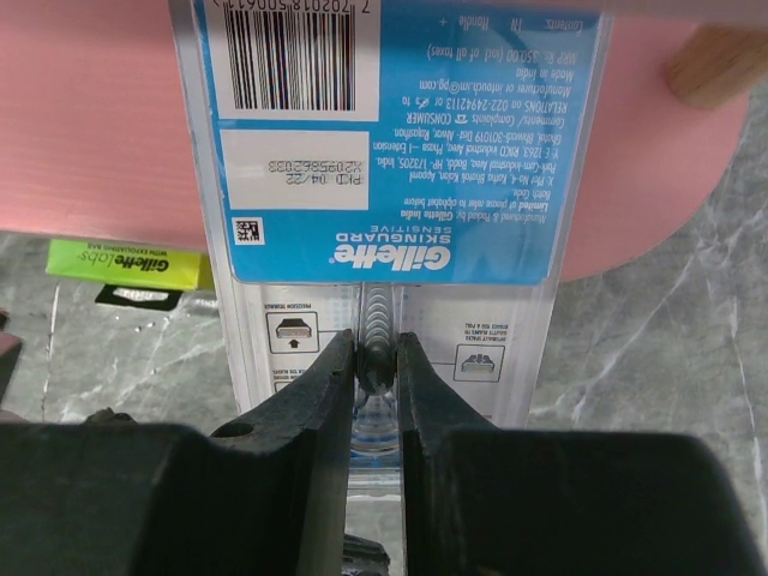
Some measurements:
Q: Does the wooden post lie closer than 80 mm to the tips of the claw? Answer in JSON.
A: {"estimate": false}
